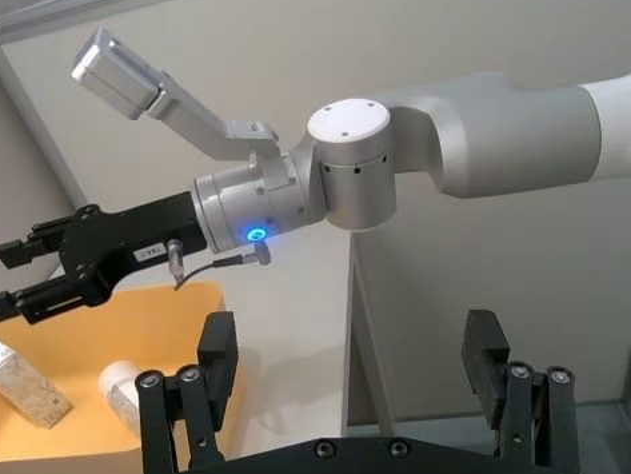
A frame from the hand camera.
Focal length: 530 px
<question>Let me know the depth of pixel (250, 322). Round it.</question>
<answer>68 centimetres.</answer>
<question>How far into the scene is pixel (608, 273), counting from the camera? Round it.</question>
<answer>103 centimetres.</answer>
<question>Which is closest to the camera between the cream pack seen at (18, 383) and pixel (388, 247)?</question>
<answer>The cream pack seen at (18, 383).</answer>
